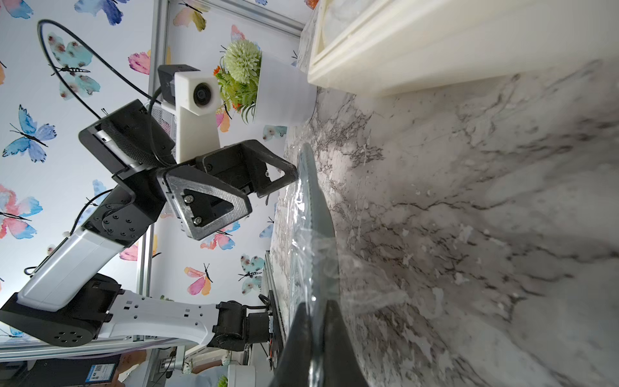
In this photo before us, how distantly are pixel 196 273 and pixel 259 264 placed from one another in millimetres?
228

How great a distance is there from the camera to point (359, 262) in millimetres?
233

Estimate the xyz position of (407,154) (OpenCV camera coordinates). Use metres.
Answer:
(0.081, -0.030, 0.183)

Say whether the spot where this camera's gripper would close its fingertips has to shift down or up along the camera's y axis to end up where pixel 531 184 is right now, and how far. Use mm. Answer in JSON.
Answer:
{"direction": "up", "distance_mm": 54}

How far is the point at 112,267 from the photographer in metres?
0.717

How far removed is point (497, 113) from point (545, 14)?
2.39 inches

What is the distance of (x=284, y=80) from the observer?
0.402m

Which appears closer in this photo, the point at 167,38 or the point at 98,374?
the point at 167,38

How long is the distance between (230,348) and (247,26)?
822mm

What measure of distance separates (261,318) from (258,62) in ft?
1.752

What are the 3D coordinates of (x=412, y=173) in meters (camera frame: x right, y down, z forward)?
(0.082, -0.014, 0.175)

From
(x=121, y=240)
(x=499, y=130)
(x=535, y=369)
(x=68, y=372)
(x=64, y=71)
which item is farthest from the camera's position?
(x=68, y=372)

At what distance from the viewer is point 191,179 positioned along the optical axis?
6.55 inches

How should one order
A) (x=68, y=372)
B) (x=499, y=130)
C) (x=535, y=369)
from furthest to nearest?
1. (x=68, y=372)
2. (x=499, y=130)
3. (x=535, y=369)

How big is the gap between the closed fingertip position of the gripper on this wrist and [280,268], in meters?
0.531

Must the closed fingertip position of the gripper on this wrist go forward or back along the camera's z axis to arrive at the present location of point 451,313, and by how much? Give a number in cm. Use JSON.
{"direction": "forward", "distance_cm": 3.8}

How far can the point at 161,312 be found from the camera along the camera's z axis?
0.420 metres

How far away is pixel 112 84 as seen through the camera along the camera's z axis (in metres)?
0.632

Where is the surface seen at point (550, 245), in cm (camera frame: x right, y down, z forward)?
(10.5, 2.2, 9.4)

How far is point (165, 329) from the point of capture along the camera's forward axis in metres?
0.413

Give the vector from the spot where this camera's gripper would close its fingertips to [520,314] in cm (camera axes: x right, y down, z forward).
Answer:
(9.8, 0.3, 0.6)

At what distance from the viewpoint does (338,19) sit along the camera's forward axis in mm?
153

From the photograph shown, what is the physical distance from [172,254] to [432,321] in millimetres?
847

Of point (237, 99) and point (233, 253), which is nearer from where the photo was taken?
point (237, 99)

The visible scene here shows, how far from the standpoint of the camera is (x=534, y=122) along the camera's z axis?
0.341ft

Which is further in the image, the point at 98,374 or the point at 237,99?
the point at 98,374

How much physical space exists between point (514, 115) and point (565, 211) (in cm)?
5.0
